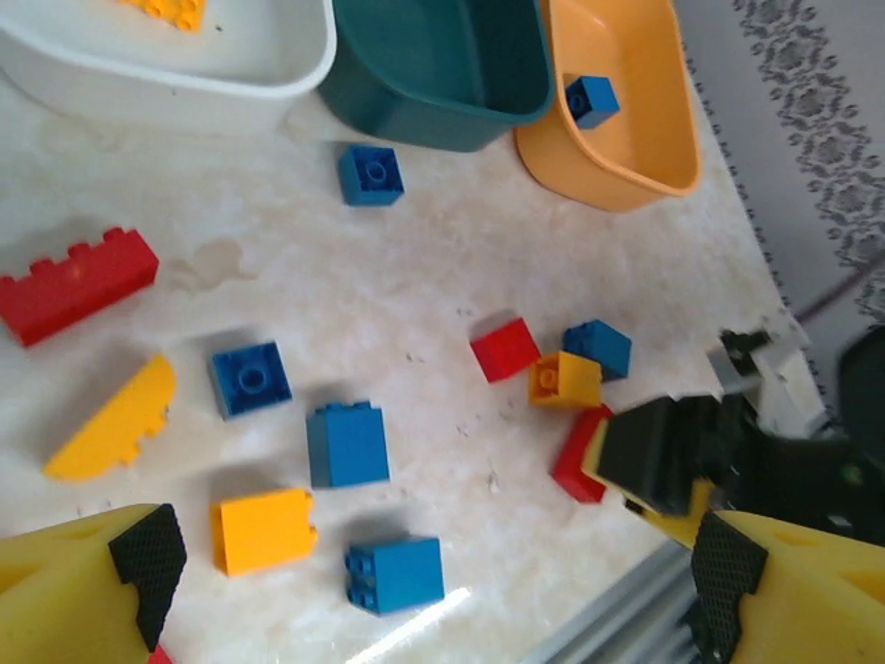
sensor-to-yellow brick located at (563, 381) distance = 14 inches
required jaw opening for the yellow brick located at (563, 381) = 2 inches
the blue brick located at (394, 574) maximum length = 2 inches
